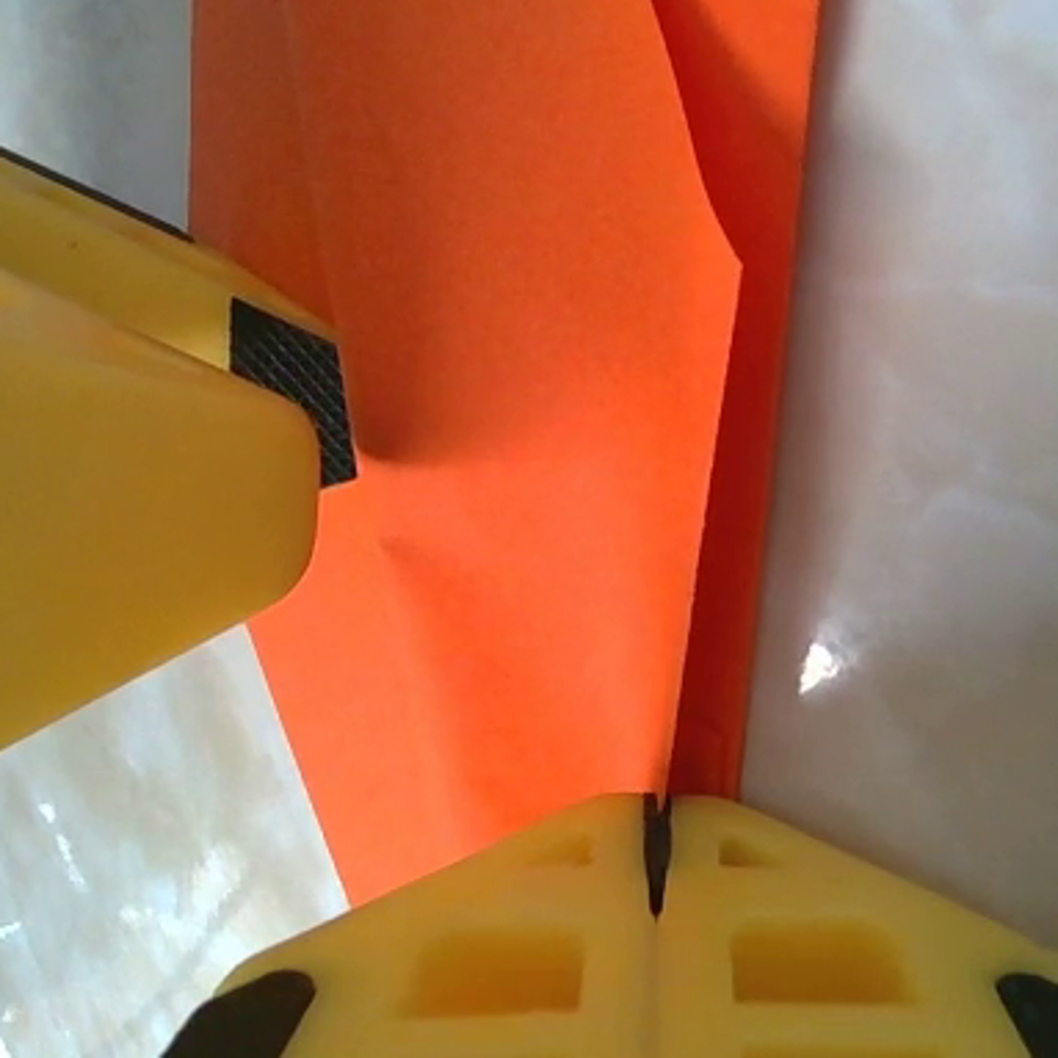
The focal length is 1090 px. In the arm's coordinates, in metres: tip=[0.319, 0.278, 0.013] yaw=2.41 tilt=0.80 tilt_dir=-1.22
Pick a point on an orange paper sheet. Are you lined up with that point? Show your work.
Orange paper sheet: at (504, 6)
Where the gripper would land if lowered straight down: (686, 843)
Offset right in the image ~ -0.017 m
Offset up in the image ~ 0.074 m
Image right, in the arm's axes = (cos(yaw), sin(yaw)) = (cos(2.41), sin(2.41)) = (-0.744, 0.668)
Image up, in the arm's axes = (-sin(yaw), cos(yaw)) = (-0.668, -0.744)
Move = offset right * image right + offset up * image up = -0.017 * (-0.744, 0.668) + 0.074 * (-0.668, -0.744) = (-0.037, -0.066) m
New position = tip + move = (0.319, 0.278) + (-0.037, -0.066) = (0.282, 0.212) m
Distance to move = sqrt((-0.037)**2 + (-0.066)**2) = 0.076 m
Lined up (within 0.02 m)? 0.076 >= 0.02, so no
